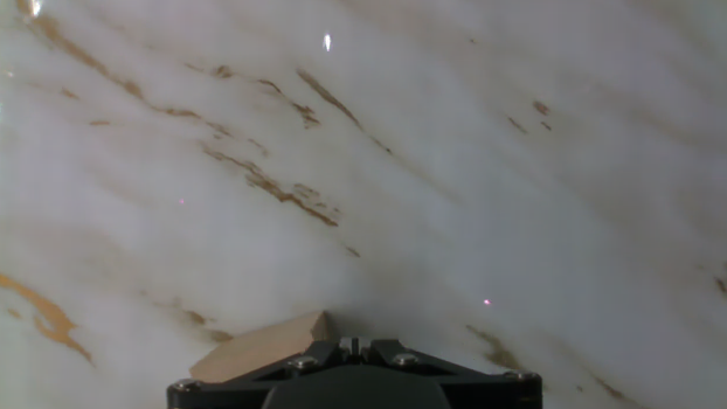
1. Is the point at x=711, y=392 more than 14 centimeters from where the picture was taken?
yep
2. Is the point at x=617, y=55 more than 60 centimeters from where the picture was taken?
nope
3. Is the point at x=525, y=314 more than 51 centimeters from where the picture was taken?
nope
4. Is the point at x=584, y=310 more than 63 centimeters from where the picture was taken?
nope
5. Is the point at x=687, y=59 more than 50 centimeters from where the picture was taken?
nope
